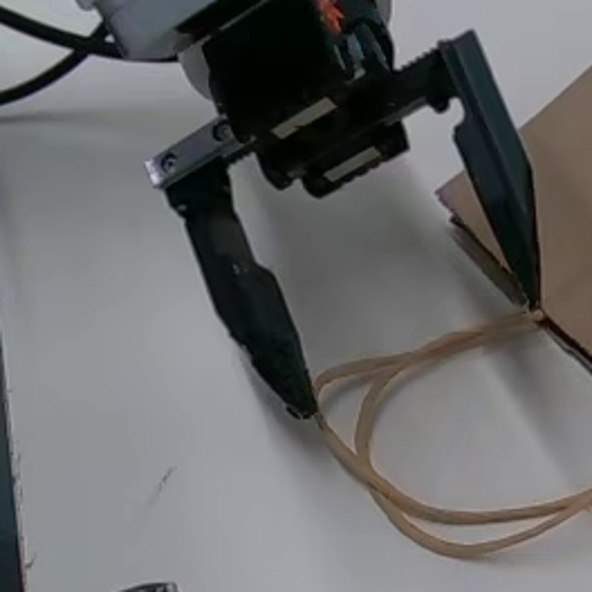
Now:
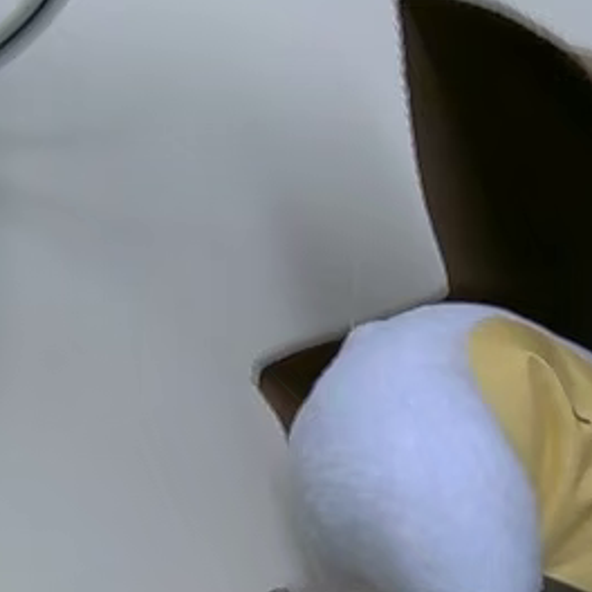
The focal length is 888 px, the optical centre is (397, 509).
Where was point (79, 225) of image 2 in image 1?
hidden
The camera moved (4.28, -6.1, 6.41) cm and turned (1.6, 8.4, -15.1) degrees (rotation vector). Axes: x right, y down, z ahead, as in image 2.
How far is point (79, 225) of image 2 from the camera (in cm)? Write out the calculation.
In image 1: hidden, so can't triangulate
Depth by eye ~ 29.2 cm
